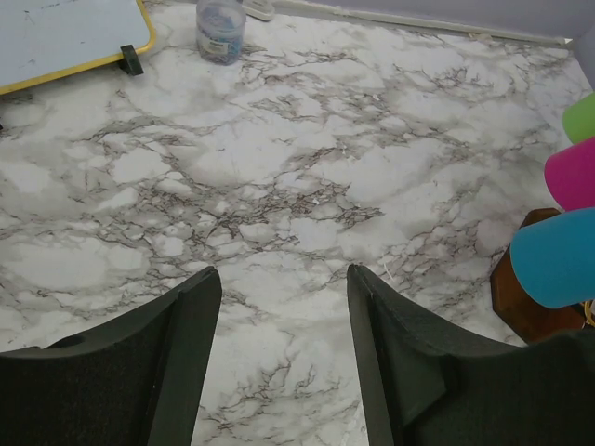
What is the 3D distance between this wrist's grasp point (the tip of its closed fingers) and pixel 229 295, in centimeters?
23.6

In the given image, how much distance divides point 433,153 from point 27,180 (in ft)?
1.622

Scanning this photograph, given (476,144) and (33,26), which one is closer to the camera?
(33,26)

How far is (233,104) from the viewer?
453 mm

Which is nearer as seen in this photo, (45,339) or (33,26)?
(45,339)

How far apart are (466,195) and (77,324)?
493 millimetres

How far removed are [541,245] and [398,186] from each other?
0.195 metres

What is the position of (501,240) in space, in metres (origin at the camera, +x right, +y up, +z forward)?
(0.280, -0.017, 0.506)

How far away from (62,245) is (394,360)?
14.12 inches

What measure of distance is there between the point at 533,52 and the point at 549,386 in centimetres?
86.6

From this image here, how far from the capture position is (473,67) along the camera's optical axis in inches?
24.69

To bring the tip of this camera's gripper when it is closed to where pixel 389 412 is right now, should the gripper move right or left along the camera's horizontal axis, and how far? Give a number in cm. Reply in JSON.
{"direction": "right", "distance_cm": 2.8}

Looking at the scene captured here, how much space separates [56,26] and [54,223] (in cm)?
20.0

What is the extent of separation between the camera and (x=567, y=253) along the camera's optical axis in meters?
0.305

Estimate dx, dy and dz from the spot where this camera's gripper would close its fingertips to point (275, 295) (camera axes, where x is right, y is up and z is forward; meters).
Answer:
(-0.019, -0.053, 0.236)

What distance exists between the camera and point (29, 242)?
334mm

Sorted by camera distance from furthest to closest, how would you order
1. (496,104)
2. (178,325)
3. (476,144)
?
(496,104) > (476,144) > (178,325)

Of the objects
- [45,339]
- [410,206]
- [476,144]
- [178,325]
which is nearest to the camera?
[178,325]

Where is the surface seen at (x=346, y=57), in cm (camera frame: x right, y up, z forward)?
(6.8, 25.6, 54.3)

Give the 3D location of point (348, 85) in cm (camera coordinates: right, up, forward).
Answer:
(6.8, 20.4, 52.3)

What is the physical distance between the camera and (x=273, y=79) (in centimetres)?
48.6

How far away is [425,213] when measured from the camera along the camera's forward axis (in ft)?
1.582

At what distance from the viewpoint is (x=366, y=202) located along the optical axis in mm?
461

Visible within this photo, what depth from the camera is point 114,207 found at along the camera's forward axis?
0.367m

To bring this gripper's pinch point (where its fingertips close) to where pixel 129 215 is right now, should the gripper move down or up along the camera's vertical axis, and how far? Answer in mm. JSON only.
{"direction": "up", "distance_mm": 32}

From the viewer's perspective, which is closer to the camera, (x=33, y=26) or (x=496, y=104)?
(x=33, y=26)

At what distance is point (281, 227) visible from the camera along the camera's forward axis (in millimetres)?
414
